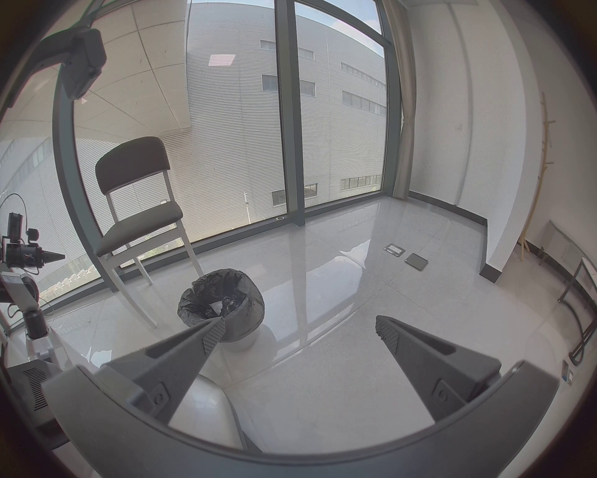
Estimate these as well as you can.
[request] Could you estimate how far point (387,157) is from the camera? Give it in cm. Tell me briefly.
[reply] I'd say 183.8 cm.
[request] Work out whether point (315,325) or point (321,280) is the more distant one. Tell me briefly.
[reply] Point (321,280) is deeper.
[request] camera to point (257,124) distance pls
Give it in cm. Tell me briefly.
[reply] I'd estimate 96.1 cm.
